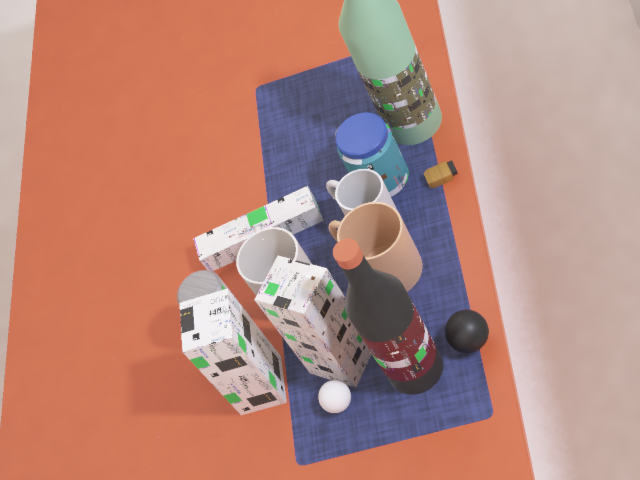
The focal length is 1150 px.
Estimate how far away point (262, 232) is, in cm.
158.8
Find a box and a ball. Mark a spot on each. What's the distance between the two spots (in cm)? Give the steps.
Box: pixel (313, 320), depth ≈ 139.4 cm
Ball: pixel (334, 396), depth ≈ 149.1 cm
Offset in the image plane ≈ 10.8 cm
Depth offset = 149.1 − 139.4 = 9.7 cm
Total distance = √(offset in the image plane² + depth offset²) = √(10.8² + 9.7²) = 14.5 cm
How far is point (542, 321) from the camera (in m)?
2.174
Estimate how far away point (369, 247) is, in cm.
162.9
